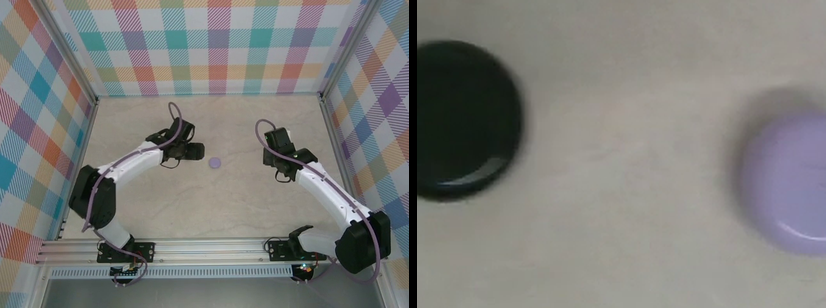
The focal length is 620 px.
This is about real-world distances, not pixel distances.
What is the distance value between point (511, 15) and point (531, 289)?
9.2 cm

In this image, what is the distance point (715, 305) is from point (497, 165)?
0.300ft

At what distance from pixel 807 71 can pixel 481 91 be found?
0.120 metres

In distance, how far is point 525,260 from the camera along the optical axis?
203 mm

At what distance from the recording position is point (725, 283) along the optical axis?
0.218 meters

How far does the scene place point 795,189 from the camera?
208 millimetres

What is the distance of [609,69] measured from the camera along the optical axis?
0.211m

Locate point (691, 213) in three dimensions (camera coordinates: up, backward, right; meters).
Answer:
(-0.020, -0.216, 0.024)

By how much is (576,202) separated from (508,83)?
0.152 ft

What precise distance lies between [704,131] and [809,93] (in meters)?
0.044

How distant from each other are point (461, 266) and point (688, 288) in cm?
7.7

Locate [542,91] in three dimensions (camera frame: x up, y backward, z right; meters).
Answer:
(0.021, -0.206, -0.027)

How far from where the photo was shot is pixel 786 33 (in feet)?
0.740

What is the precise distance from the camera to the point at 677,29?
0.711 ft

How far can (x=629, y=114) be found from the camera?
0.696ft

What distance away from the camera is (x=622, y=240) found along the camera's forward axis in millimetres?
210

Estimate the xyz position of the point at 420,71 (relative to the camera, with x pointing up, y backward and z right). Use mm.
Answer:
(25, -181, -60)

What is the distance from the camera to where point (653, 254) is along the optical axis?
212 millimetres
